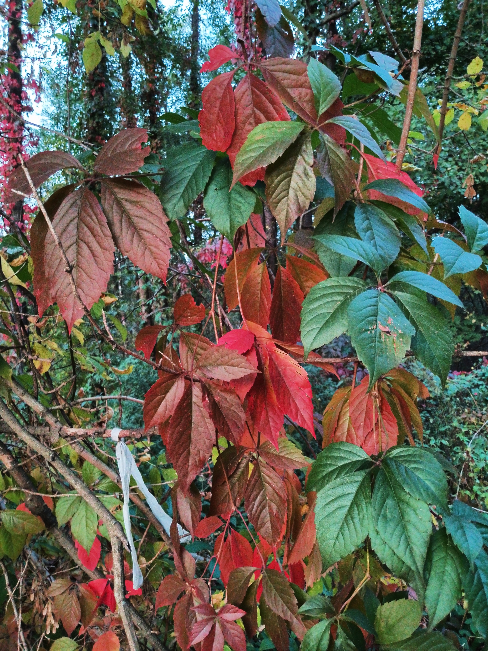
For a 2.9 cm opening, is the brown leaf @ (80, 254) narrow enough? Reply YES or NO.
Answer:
NO.
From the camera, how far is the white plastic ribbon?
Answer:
60.0 cm.
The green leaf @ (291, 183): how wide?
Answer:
4.1 cm.
